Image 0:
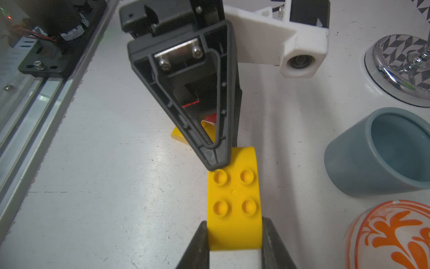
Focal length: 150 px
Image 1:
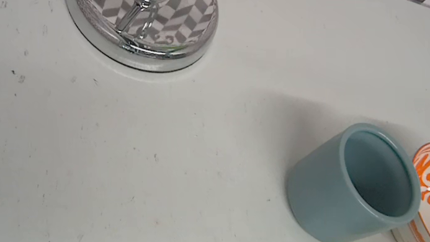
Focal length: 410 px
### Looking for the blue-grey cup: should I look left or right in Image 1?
Right

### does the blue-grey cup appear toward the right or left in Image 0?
Right

